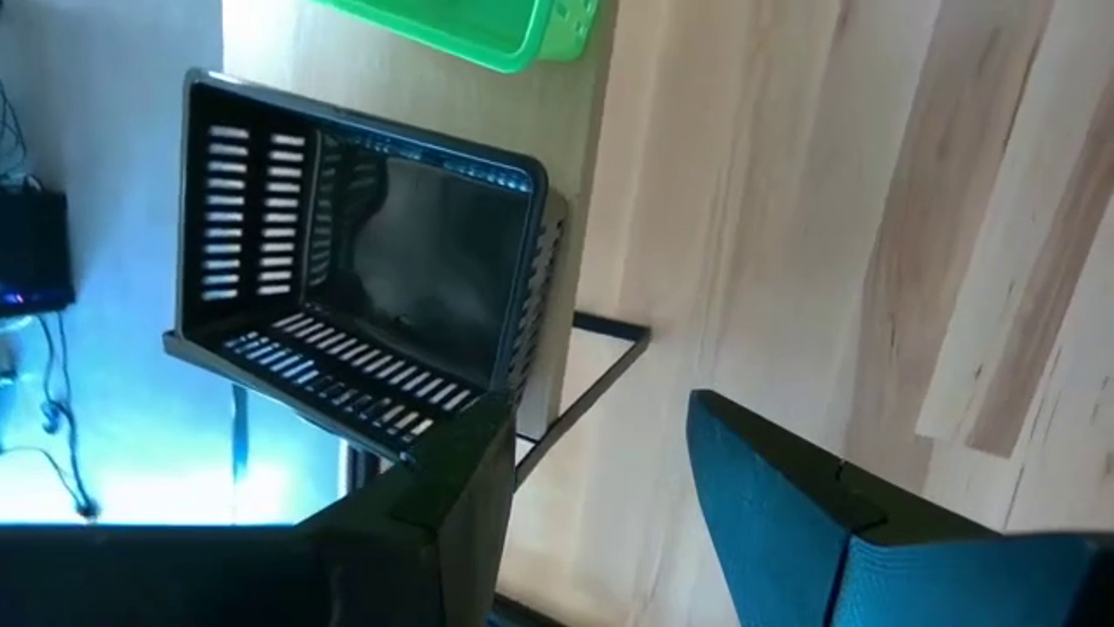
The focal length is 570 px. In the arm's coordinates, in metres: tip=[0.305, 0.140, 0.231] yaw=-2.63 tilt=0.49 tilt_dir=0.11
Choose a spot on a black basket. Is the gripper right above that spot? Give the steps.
Black basket: at (364, 262)
Going straight down, the gripper lands at: (766, 289)
Error right in the picture ≈ -0.158 m
Error up in the picture ≈ 0.020 m
Picture right, in the arm's axes = (cos(yaw), sin(yaw)) = (cos(-2.63), sin(-2.63)) = (-0.872, -0.490)
Picture up, in the arm's axes = (-sin(yaw), cos(yaw)) = (0.490, -0.872)
Move = error right · picture right + error up · picture up = -0.158 · (-0.872, -0.490) + 0.020 · (0.490, -0.872) = (0.148, 0.060) m
Goal = tip + move = (0.305, 0.140) + (0.148, 0.060) = (0.453, 0.200) m
Distance to move = √(0.148² + 0.060²) = 0.160 m
Lined up (within 0.02 m)? 0.160 ≥ 0.02, so no
